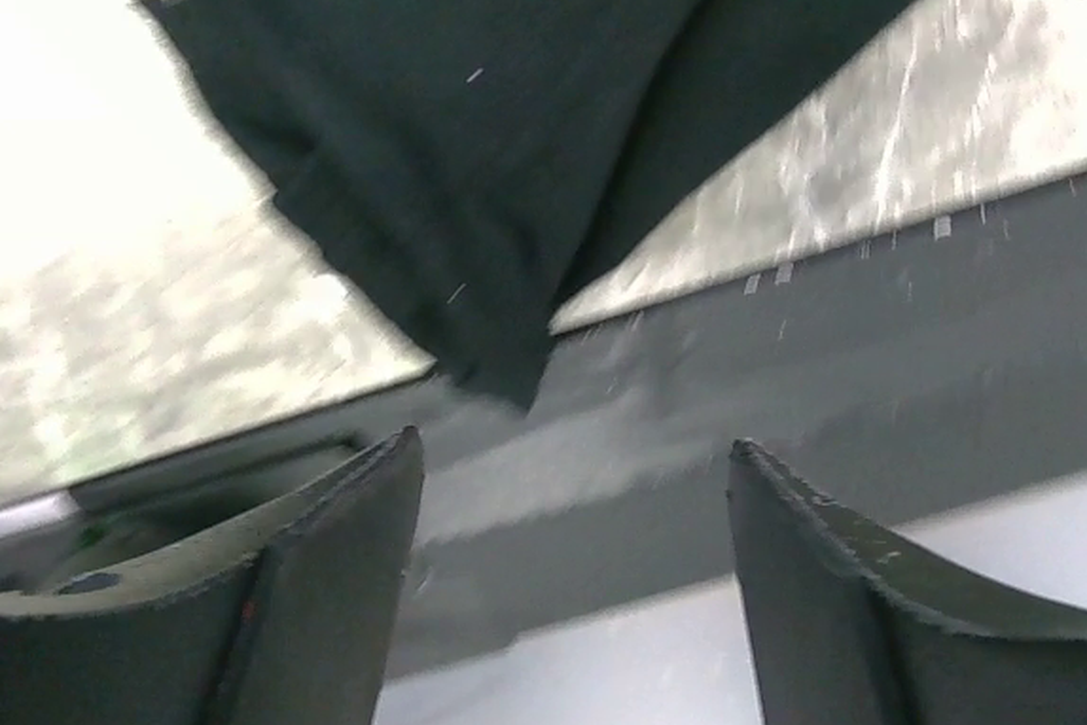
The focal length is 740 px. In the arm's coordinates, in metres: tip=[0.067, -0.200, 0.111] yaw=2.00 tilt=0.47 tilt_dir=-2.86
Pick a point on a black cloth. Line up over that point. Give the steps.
Black cloth: pixel (474, 95)
Where the gripper would land: (566, 293)
Offset right in the image ≈ -0.027 m
Offset up in the image ≈ 0.061 m
Image right, in the arm's axes = (cos(yaw), sin(yaw)) = (cos(2.00), sin(2.00)) = (-0.416, 0.909)
Image up, in the arm's axes = (-sin(yaw), cos(yaw)) = (-0.909, -0.416)
Move = offset right * image right + offset up * image up = -0.027 * (-0.416, 0.909) + 0.061 * (-0.909, -0.416) = (-0.044, -0.050) m
New position = tip + move = (0.067, -0.200) + (-0.044, -0.050) = (0.023, -0.250) m
Distance to move = sqrt((-0.044)^2 + (-0.050)^2) = 0.067 m
Already lined up (within 0.02 m)? 0.067 >= 0.02, so no
